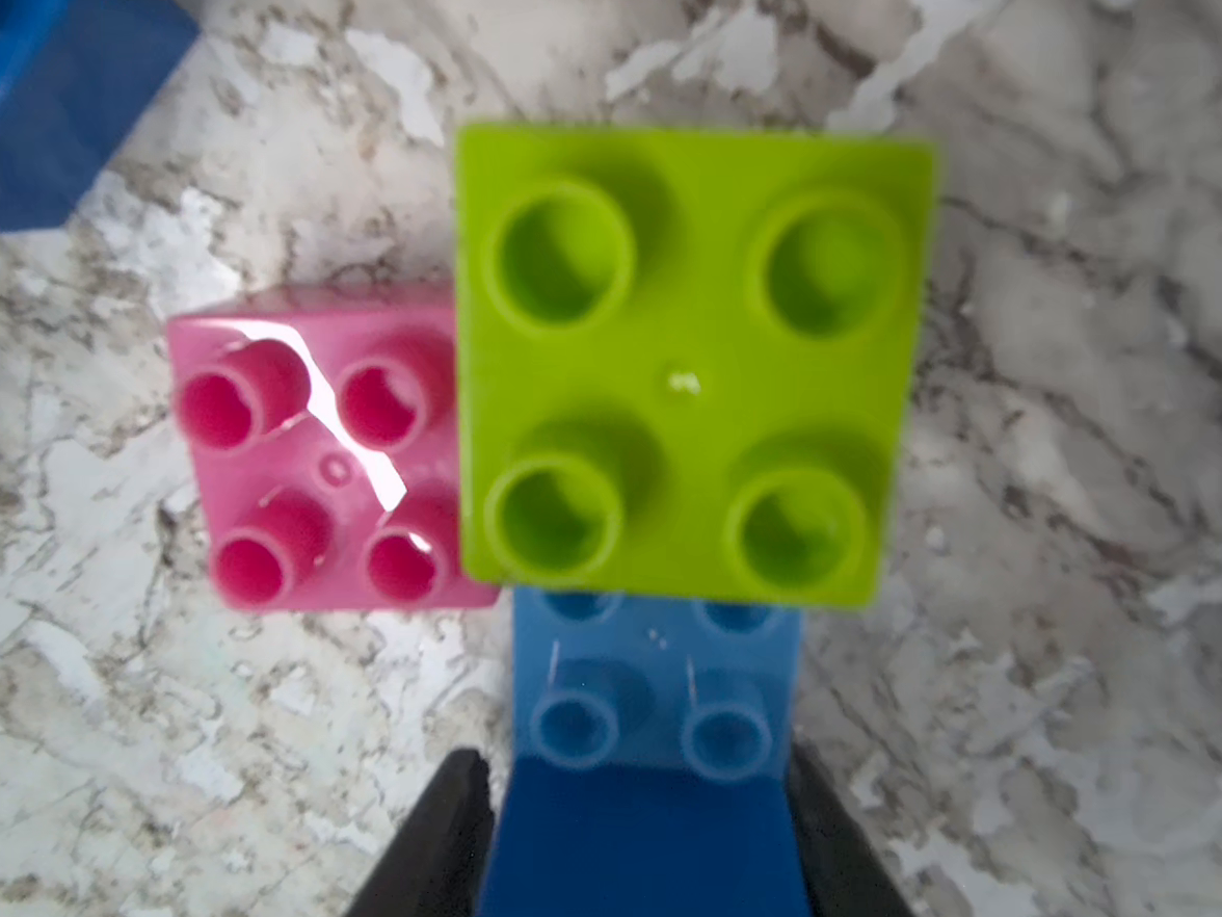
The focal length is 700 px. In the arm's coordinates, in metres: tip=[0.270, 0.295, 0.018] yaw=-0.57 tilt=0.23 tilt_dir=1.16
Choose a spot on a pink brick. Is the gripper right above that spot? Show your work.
Pink brick: at (319, 468)
Spot straight below the gripper: (611, 751)
Error right in the image ≈ -0.031 m
Error up in the image ≈ 0.048 m
Image right, in the arm's axes = (cos(yaw), sin(yaw)) = (cos(-0.57), sin(-0.57)) = (0.842, -0.540)
Image up, in the arm's axes = (-sin(yaw), cos(yaw)) = (0.540, 0.842)
Move = error right * image right + error up * image up = -0.031 * (0.842, -0.540) + 0.048 * (0.540, 0.842) = (0.000, 0.057) m
Target = tip + move = (0.270, 0.295) + (0.000, 0.057) = (0.270, 0.352) m
Length of the move = sqrt(0.000^2 + 0.057^2) = 0.057 m
Lined up (within 0.02 m)? 0.057 >= 0.02, so no
